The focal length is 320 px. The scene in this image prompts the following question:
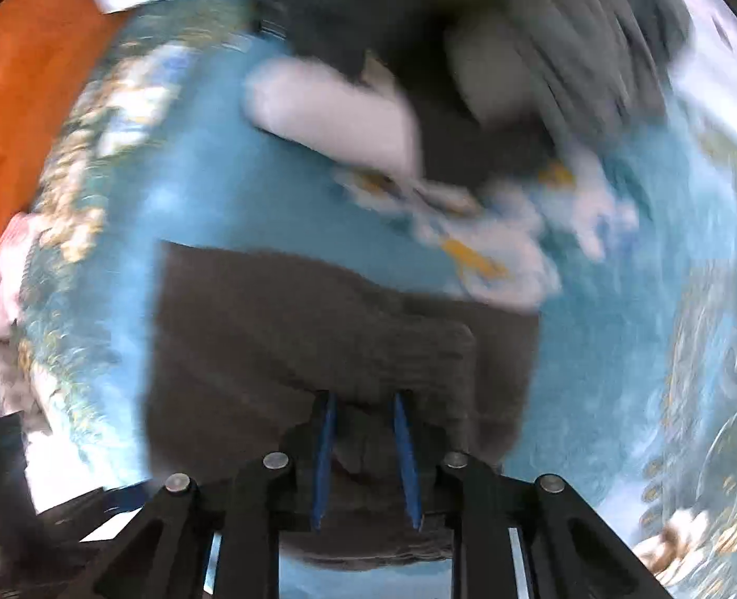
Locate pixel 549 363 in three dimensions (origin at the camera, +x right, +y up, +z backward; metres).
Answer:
(0.112, -0.038, -0.174)

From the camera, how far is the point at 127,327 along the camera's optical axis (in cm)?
26.3

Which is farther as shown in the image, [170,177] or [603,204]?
[170,177]

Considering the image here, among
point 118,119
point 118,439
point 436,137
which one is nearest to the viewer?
point 436,137

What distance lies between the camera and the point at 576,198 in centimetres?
17.4

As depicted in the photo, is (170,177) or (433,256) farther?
(170,177)

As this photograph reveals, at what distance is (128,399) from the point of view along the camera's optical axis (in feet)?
0.828

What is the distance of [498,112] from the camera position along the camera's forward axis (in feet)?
0.468

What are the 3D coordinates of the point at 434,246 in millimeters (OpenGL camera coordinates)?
(42, 34, -201)

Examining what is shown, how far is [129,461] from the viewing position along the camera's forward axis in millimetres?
250

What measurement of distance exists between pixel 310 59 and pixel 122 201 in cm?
28.8

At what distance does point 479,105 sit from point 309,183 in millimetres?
134

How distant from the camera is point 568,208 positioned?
0.176 m

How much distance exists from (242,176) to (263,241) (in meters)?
0.067

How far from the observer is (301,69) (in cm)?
16.3

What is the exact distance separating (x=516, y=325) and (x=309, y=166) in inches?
7.15

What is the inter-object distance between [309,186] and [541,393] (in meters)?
0.213

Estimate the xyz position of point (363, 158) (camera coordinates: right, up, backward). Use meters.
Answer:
(-0.003, 0.083, -0.177)

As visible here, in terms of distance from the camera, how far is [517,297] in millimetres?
185

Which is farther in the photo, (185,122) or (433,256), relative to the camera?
(185,122)

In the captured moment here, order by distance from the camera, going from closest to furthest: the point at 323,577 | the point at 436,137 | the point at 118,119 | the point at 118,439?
the point at 436,137
the point at 323,577
the point at 118,439
the point at 118,119

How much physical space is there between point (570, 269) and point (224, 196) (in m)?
0.266

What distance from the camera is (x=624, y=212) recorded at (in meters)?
0.162
